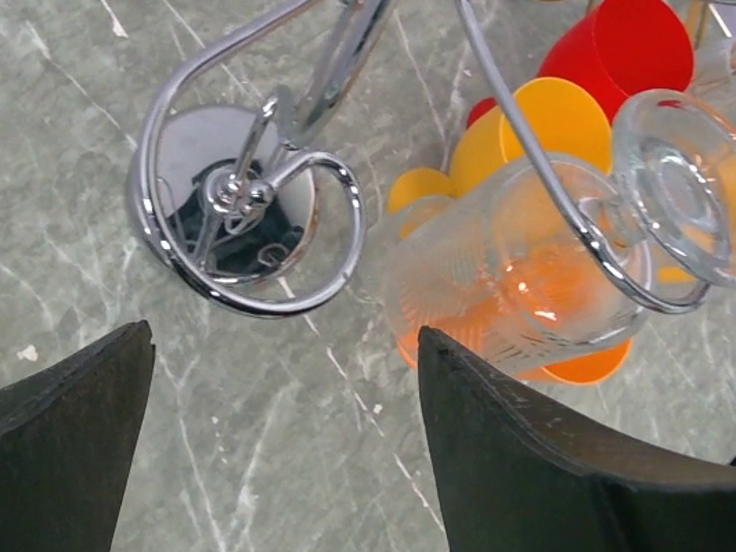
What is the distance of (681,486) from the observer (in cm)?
4.8

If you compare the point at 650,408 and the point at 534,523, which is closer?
the point at 534,523

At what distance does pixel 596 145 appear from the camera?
1.302 feet

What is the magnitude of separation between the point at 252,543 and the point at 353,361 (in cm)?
15.2

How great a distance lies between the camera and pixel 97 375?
4.17 inches

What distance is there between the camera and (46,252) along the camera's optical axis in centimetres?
39.7

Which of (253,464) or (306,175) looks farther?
(306,175)

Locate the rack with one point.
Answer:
(242, 202)

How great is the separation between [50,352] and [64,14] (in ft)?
0.83

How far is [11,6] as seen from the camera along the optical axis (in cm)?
41.0

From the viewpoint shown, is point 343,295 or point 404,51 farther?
point 404,51

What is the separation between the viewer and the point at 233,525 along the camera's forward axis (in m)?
0.42

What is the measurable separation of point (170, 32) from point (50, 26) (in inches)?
3.50

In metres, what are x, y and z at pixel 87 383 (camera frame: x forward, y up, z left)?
(0.101, -0.019, 0.050)

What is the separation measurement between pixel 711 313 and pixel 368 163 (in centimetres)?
38.8

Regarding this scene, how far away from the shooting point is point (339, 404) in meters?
0.47

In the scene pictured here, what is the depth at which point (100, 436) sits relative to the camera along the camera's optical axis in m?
0.11

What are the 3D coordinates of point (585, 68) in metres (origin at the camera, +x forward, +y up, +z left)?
(0.410, 0.138, -0.143)
